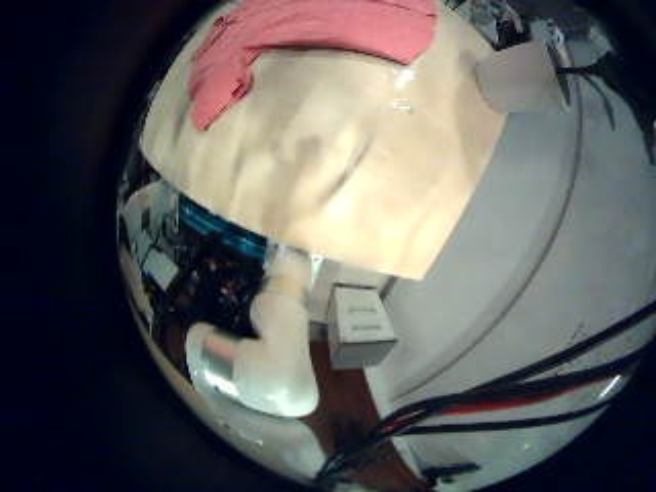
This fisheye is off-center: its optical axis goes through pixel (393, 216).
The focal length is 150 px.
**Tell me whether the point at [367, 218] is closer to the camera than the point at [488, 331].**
yes

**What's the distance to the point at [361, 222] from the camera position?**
31.6 cm

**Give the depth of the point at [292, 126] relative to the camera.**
20.9 cm

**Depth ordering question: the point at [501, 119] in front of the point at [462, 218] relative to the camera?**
yes

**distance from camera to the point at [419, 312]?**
90.0 cm

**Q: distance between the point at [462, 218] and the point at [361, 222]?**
75.1 cm

